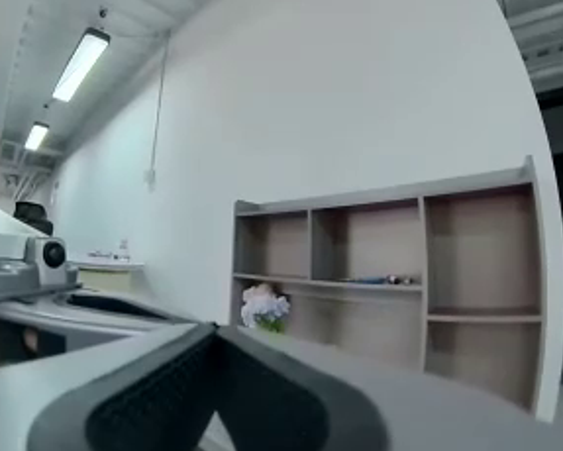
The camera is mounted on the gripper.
Question: Next: depth of pixel (206, 106) minus depth of pixel (255, 224).
A) 332 millimetres B) 620 millimetres
Answer: A

Question: is pixel (324, 185) nearer to camera compared to pixel (420, 151)
A) Yes B) No
Answer: B

Question: Which of pixel (363, 302) and pixel (322, 185) is at the greater distance from the camera?
A) pixel (363, 302) B) pixel (322, 185)
Answer: B

Question: How far away does pixel (416, 179) sit from the point where this was shot?
A) 779 millimetres B) 547 millimetres C) 1109 millimetres
Answer: A

Question: Next, the distance between pixel (363, 302) and pixel (322, 185).
A) 612 millimetres B) 380 millimetres
Answer: B

Question: Tell me how far it is between pixel (420, 151) and pixel (206, 106).
A) 2297 millimetres B) 480 millimetres C) 1050 millimetres
Answer: C

